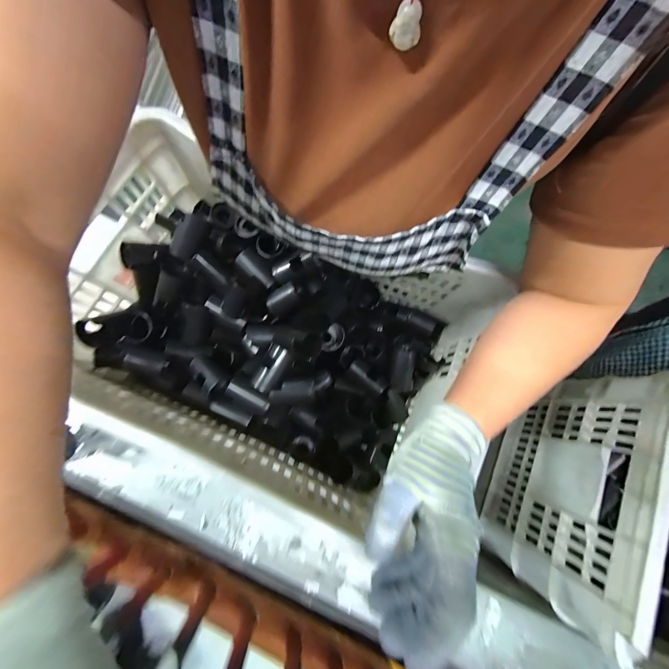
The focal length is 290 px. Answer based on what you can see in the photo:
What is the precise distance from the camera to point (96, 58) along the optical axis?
0.508ft

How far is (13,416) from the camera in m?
0.145

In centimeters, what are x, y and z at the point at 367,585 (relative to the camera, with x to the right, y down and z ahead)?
(4.0, 30.1, 34.3)

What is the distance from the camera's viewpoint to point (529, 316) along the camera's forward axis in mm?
275

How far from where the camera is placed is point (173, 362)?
0.432m

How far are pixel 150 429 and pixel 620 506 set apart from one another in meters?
0.542

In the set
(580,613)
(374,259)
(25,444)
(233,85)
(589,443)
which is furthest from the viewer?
(589,443)

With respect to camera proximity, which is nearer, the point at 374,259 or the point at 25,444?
the point at 25,444

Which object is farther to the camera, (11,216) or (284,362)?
(284,362)

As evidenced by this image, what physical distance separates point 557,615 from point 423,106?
0.568 m

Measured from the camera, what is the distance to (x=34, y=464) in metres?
0.146

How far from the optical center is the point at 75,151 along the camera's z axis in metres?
0.167

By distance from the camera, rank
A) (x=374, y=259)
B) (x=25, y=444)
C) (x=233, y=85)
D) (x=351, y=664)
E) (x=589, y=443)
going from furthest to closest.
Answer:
1. (x=589, y=443)
2. (x=351, y=664)
3. (x=374, y=259)
4. (x=233, y=85)
5. (x=25, y=444)

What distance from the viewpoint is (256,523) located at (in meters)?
0.353

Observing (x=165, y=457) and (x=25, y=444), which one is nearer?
(x=25, y=444)

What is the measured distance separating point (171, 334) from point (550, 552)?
634 millimetres

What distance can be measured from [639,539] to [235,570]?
44.4 cm

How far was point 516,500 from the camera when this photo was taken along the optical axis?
0.481 meters

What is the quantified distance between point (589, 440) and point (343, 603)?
395 millimetres

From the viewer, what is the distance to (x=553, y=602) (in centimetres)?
36.2

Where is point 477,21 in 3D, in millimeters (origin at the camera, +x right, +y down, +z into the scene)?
(67, -145, 133)

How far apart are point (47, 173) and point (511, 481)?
694 millimetres

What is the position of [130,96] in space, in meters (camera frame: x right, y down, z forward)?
(-0.126, -0.147, 0.176)
